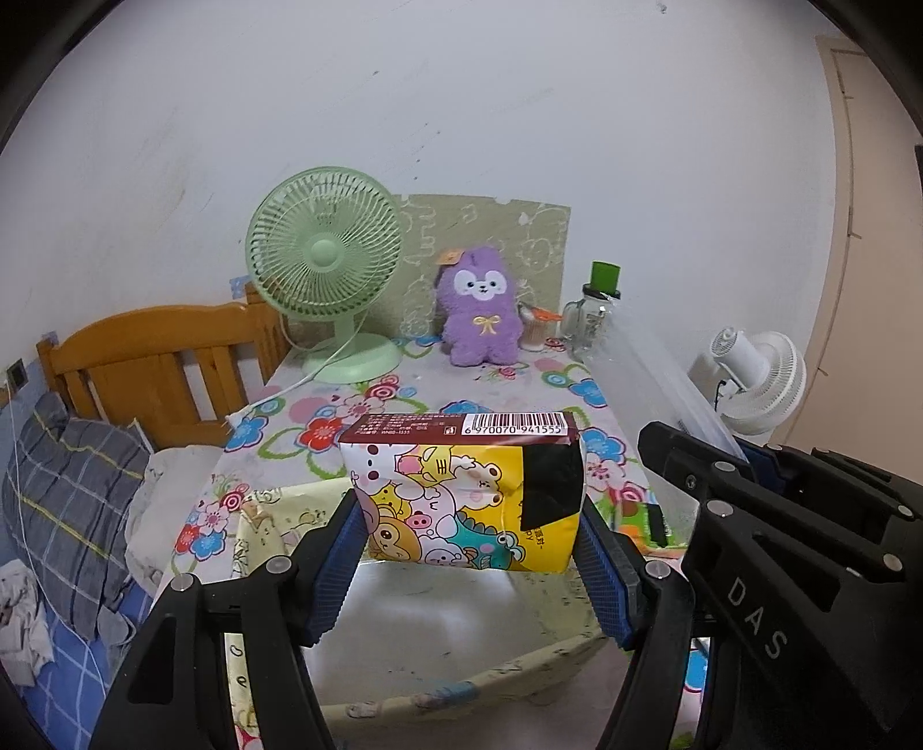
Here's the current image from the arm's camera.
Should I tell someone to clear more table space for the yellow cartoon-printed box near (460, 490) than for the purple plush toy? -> no
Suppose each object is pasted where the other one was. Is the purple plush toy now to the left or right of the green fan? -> left
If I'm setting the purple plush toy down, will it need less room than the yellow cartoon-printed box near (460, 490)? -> no
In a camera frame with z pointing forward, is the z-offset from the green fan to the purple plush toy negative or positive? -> positive
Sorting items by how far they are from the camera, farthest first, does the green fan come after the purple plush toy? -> yes
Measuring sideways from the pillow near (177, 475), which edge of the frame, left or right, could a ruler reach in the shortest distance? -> left
